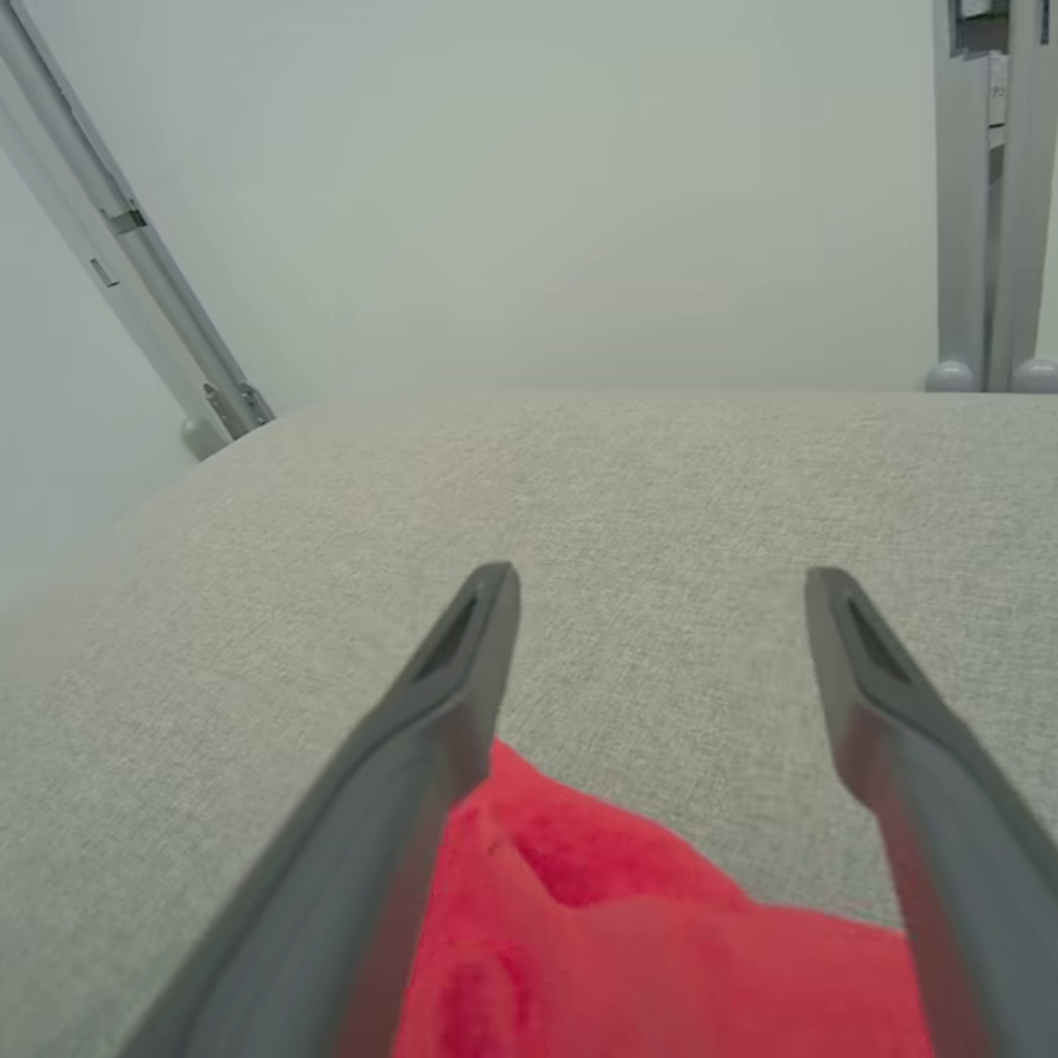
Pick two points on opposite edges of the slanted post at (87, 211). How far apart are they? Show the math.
Real size ≈ 9.3 cm
Opposite edges: (60, 229), (127, 186)
Size in the image = √((127 - 60)² + (229 - 186)²) = 80 px
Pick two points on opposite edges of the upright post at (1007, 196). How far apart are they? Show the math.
Real size ≈ 7.9 cm
Opposite edges: (934, 196), (1050, 196)
Size in the image = 1050 - 934 = 116 px
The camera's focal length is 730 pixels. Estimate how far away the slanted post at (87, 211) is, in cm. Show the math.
Depth = focal length × real size / size in the image = 730 × 9.3 / 80 = 84.9 cm
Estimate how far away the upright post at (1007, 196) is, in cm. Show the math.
Depth = focal length × real size / size in the image = 730 × 7.9 / 116 = 49.7 cm
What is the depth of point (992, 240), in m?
0.55
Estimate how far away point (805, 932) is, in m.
0.14
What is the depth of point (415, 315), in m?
0.83
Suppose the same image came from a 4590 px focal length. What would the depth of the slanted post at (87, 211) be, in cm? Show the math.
Depth = focal length × real size / size in the image = 4590 × 9.3 / 80 = 533.6 cm
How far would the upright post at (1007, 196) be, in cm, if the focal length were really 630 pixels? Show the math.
Depth = focal length × real size / size in the image = 630 × 7.9 / 116 = 42.9 cm
